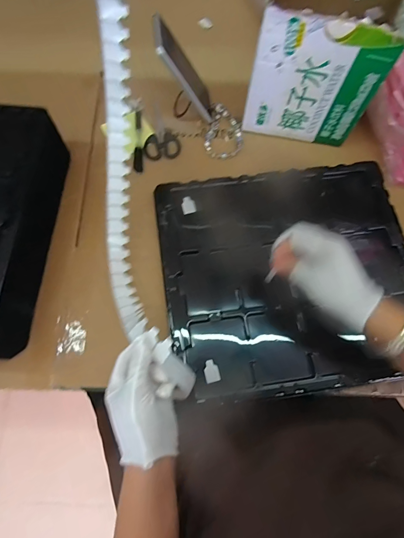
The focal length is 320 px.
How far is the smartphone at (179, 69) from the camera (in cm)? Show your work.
Edges: (152, 24), (212, 118)
Actual size across the view ≈ 17.8 cm
Size in the image = sqrt((212 - 152)^2 + (118 - 24)^2) = 112 px
Distance = focal length * actual size / size in the image = 320 * 17.8 / 112 = 50.9 cm
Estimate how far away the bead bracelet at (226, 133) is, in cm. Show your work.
Edges: (221, 103), (221, 159)
Actual size across the view ≈ 9.8 cm
Size in the image = 159 - 103 = 56 px
Distance = focal length * actual size / size in the image = 320 * 9.8 / 56 = 56.0 cm
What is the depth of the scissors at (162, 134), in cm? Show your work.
Edges: (157, 104), (146, 157)
Actual size across the view ≈ 9.5 cm
Size in the image = sqrt((157 - 146)^2 + (157 - 104)^2) = 54 px
Distance = focal length * actual size / size in the image = 320 * 9.5 / 54 = 56.3 cm
